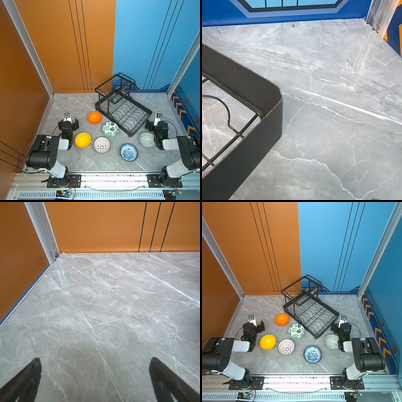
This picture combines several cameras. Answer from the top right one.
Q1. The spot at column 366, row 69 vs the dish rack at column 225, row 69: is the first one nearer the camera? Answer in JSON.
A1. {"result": false}

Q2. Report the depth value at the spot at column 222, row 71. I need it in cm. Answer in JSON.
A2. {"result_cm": 19.0}

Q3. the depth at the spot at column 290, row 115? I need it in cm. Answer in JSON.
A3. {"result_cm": 22.2}

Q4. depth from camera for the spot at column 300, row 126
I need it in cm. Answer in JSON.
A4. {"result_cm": 21.3}

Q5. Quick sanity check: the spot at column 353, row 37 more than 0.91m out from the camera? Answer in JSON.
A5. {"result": false}

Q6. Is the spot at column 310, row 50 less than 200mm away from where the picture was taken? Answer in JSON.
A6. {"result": false}

